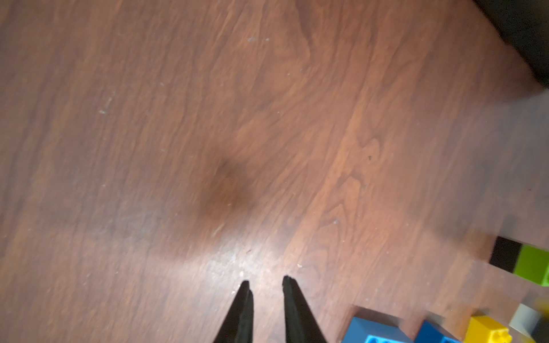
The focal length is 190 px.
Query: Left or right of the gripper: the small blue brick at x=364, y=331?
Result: right
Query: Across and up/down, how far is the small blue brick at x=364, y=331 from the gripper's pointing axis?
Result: right: 79 millimeters, down: 97 millimeters
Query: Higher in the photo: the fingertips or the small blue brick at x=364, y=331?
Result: the fingertips
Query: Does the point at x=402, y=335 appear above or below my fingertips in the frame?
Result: below
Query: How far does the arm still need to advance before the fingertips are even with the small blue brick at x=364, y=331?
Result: 26 millimeters
